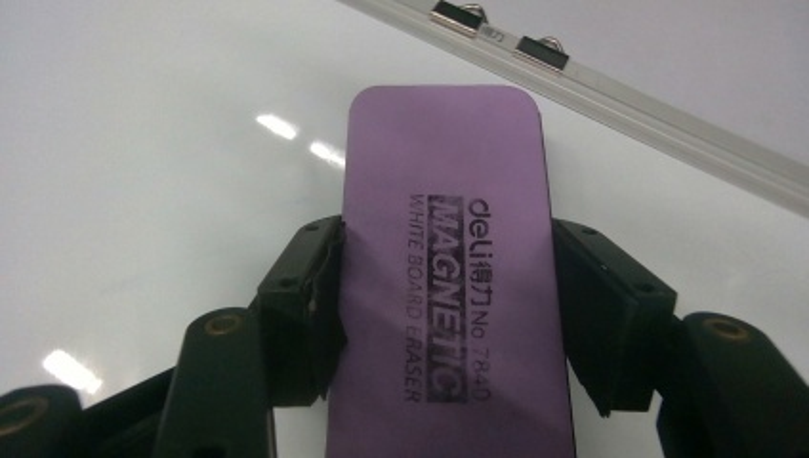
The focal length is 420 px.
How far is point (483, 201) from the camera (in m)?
0.09
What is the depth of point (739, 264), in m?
0.13
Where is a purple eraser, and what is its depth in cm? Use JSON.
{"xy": [451, 384], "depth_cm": 7.6}
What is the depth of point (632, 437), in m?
0.11
